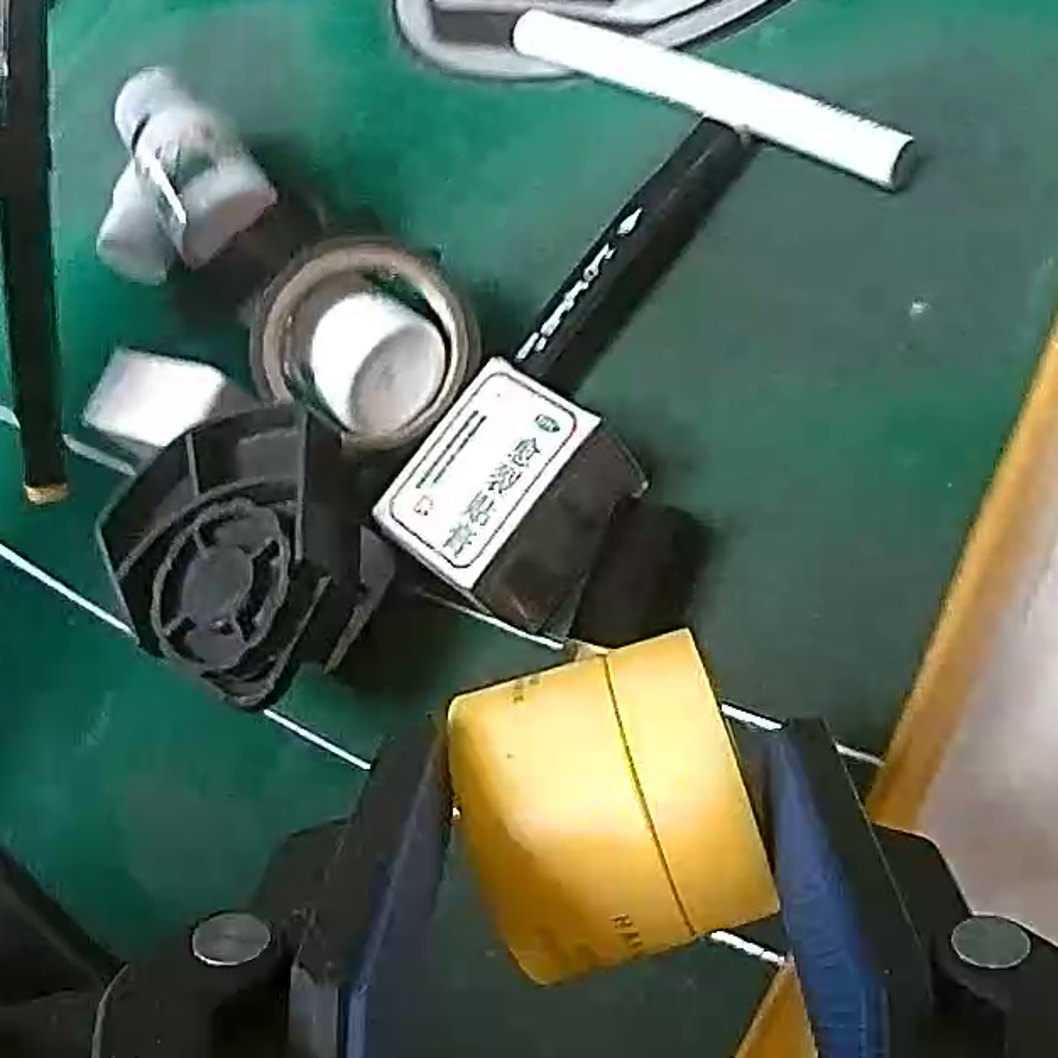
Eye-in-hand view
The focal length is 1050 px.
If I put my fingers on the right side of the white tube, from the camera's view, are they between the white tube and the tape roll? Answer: no
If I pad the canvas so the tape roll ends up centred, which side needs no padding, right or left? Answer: right
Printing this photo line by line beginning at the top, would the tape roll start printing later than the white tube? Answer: yes
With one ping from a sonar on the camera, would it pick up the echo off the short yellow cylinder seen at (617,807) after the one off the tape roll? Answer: no
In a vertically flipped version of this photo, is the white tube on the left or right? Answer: right
